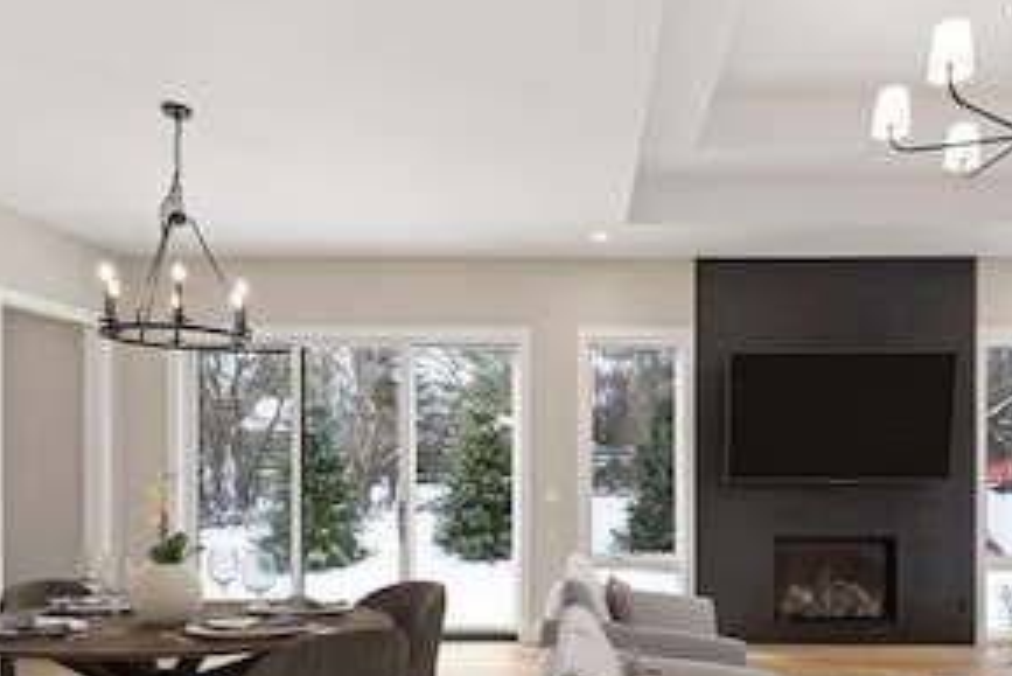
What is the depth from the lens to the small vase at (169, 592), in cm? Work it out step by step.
Opposite edges: (126, 591), (202, 591)
Actual size parallel to the image plane: about 25.0 cm
Size in pixels = 202 - 126 = 76 px
Focal length: about 950 px
Distance from the camera = focal length * actual size / size in pixels = 950 * 25.0 / 76 = 312.5 cm
